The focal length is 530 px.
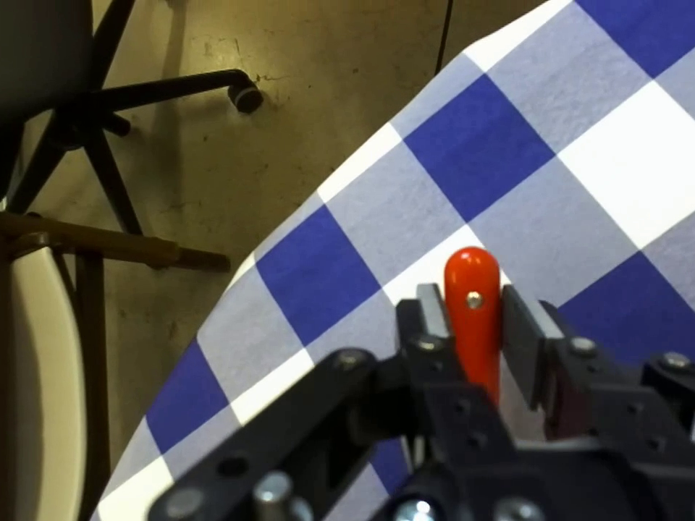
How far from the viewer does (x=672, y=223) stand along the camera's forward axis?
170 mm

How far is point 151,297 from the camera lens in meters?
1.203

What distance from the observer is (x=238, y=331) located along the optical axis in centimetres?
22.6

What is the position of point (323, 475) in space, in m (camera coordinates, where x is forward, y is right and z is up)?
(0.109, -0.005, -0.044)

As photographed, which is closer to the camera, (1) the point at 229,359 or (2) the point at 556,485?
(2) the point at 556,485

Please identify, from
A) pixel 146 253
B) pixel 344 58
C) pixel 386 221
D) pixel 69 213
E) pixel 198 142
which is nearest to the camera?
pixel 386 221

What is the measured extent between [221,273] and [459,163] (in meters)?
0.987

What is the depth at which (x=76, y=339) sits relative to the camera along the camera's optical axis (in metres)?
0.699

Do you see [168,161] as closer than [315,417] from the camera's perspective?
No

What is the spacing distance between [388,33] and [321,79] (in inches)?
6.33

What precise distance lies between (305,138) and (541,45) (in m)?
0.913

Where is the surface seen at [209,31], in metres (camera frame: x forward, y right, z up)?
(1.194, -0.305, 0.509)

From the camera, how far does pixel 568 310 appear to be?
0.179 m

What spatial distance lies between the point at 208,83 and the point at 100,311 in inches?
19.98

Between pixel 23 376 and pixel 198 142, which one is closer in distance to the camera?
pixel 23 376

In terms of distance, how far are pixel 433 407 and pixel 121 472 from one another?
19.7 cm

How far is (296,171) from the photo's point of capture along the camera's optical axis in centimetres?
107.9

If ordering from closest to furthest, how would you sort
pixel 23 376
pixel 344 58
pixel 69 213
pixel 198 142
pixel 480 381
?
pixel 480 381
pixel 23 376
pixel 344 58
pixel 198 142
pixel 69 213

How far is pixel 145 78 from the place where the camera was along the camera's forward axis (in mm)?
1247

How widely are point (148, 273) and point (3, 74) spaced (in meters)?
0.592

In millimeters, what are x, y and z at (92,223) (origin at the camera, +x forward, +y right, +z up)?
(1259, -589, 85)

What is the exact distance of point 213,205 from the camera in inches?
45.01

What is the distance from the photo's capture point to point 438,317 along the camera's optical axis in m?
0.143
